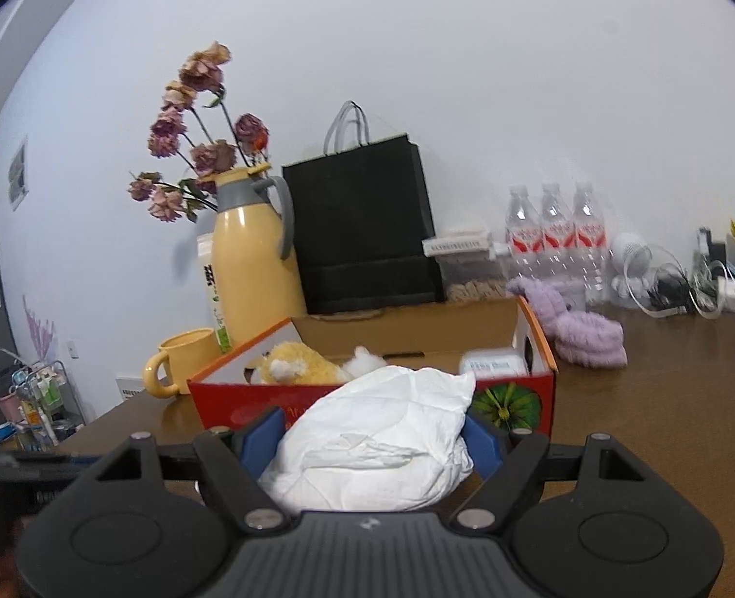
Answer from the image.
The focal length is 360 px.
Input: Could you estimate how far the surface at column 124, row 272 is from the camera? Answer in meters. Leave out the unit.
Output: 0.969
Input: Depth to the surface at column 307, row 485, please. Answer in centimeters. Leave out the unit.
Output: 9.9
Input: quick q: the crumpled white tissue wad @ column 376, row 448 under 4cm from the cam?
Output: Nope.
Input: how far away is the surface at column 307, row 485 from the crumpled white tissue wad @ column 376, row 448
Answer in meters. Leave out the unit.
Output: 0.025
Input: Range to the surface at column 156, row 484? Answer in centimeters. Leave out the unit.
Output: 5.8
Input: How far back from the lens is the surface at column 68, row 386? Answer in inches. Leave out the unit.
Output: 50.8
